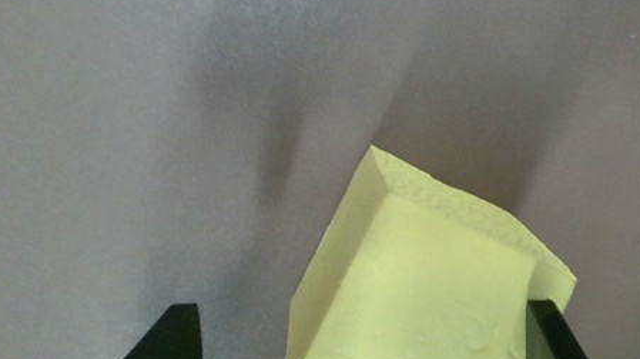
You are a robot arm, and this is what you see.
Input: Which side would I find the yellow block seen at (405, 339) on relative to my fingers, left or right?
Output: right
